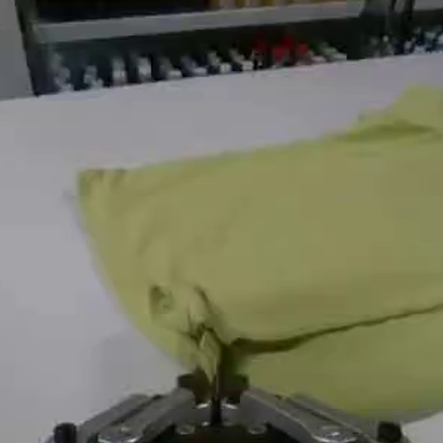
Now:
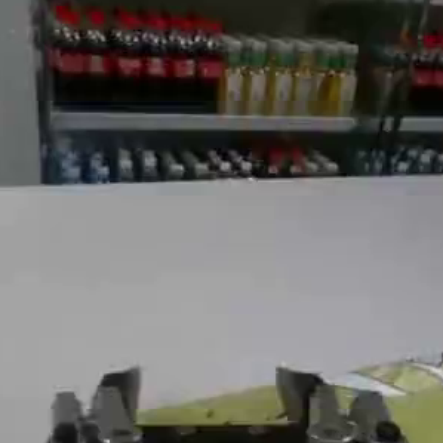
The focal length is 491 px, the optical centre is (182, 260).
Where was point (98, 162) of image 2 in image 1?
[91, 76]
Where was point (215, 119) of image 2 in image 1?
[210, 16]
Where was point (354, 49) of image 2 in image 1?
out of view
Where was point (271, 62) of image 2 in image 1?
out of view
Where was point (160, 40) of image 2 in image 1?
out of view
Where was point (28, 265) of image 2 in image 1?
out of view
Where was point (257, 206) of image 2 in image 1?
[236, 101]
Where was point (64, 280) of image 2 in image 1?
[30, 190]
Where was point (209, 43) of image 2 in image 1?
out of view
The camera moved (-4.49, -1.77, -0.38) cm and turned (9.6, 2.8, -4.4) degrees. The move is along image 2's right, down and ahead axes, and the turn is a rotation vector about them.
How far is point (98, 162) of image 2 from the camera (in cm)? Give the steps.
Match in image 1: (91, 76)
Lens distortion: small
Without the rotation = (91, 76) rotated by (-9.6, -2.8, 4.4) degrees = (82, 157)
Shift in x = 82 - 98 = -16 px
Pixels from centre = 82 - 182 = -100 px
Depth = (focal length * move right - pixels from centre * move ahead) / shift = (491 * (-4.49) - (-100) * (-0.38)) / (-16) = (-2204.59 - 38) / (-16) = -2242.59 / (-16) = 140.2 cm
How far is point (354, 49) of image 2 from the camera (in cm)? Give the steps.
Match in image 1: out of view, so can't triangulate
Depth ~ 138.4 cm
